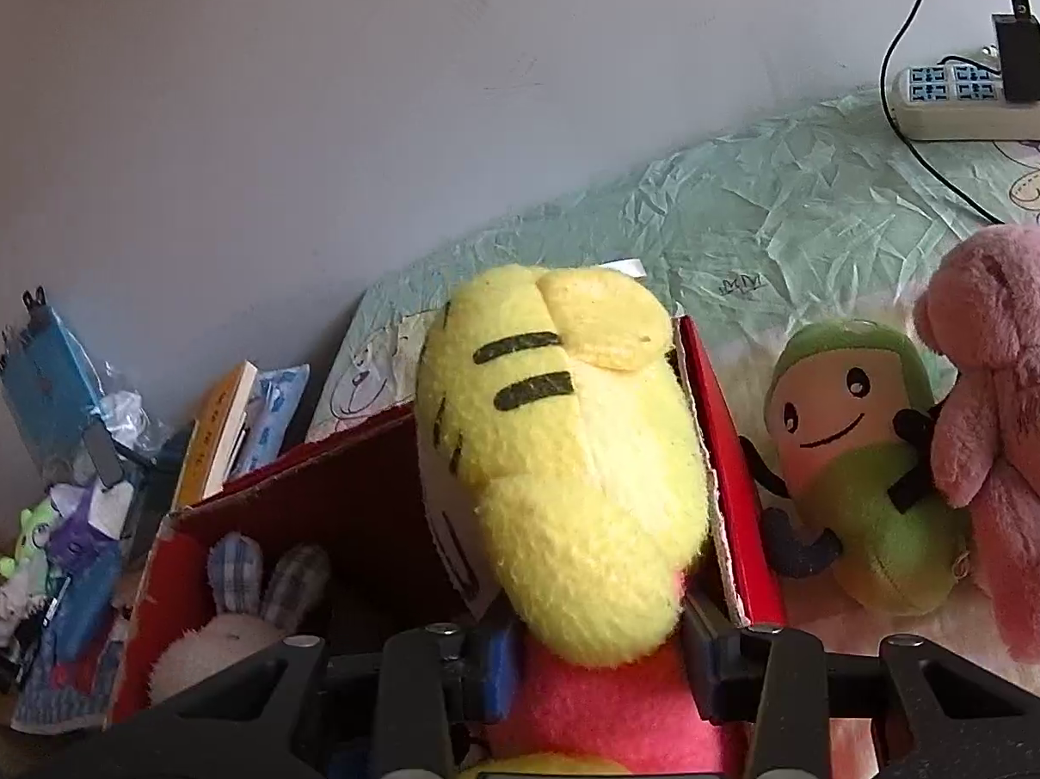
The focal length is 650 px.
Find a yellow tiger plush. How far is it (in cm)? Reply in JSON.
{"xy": [551, 406], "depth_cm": 12.6}
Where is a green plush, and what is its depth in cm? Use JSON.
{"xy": [848, 378], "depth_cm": 24.3}
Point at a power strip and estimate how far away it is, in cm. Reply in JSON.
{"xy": [938, 103], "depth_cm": 40.6}
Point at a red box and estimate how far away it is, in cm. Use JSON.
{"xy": [346, 491], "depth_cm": 27.1}
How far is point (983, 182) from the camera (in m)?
0.380
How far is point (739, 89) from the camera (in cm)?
53.1
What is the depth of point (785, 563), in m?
0.219
